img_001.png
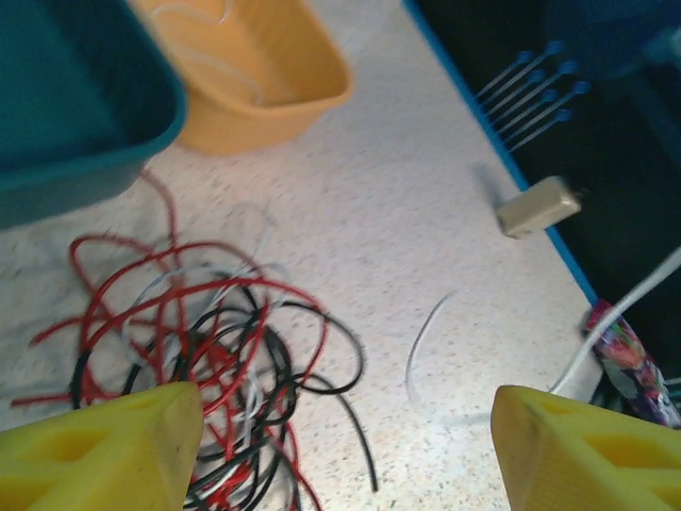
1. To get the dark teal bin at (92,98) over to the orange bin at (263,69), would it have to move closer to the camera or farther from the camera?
Farther
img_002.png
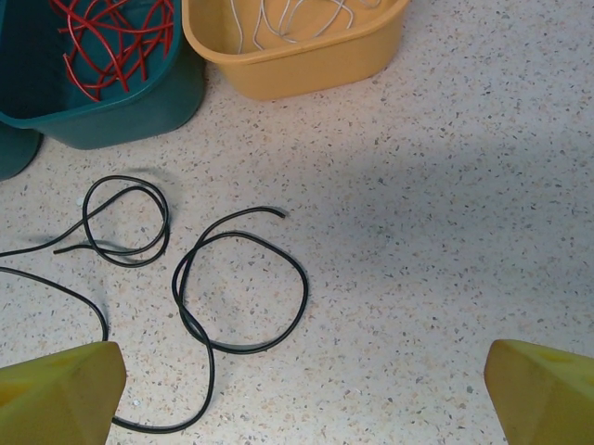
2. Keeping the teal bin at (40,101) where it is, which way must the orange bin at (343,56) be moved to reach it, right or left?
Left
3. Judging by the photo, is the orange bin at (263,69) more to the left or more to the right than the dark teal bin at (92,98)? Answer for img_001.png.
Right
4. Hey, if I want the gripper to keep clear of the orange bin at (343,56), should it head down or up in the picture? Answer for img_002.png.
Down
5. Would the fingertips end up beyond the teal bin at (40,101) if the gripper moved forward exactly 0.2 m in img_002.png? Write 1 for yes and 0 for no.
0
